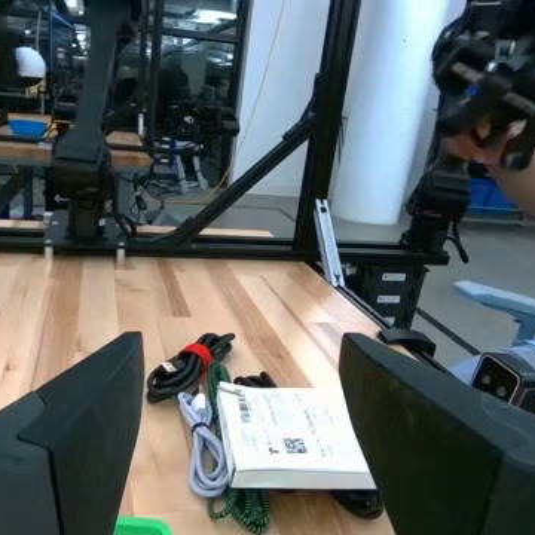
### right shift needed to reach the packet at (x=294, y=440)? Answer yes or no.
yes

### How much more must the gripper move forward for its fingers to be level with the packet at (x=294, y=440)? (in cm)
approximately 15.4cm

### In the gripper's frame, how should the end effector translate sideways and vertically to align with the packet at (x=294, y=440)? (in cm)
right 4.9cm, down 15.0cm

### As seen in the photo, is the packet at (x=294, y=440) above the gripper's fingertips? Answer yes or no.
no

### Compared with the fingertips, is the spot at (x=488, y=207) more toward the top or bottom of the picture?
top

